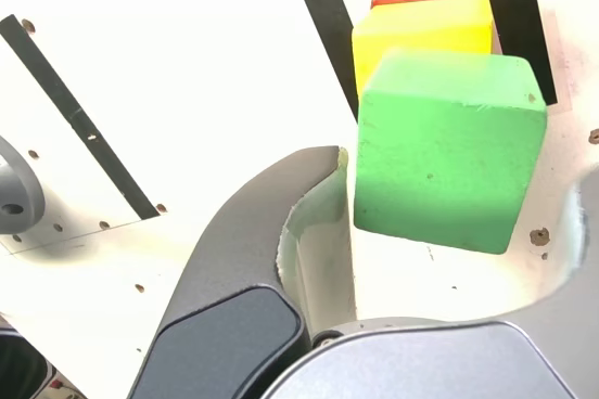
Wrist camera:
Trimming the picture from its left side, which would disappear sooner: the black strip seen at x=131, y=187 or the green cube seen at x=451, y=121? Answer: the black strip
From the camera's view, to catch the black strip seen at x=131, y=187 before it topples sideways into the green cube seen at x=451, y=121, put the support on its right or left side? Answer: right
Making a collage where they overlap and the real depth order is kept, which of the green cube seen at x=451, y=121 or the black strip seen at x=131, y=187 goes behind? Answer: the black strip
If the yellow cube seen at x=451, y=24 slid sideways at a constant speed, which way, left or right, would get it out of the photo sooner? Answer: right
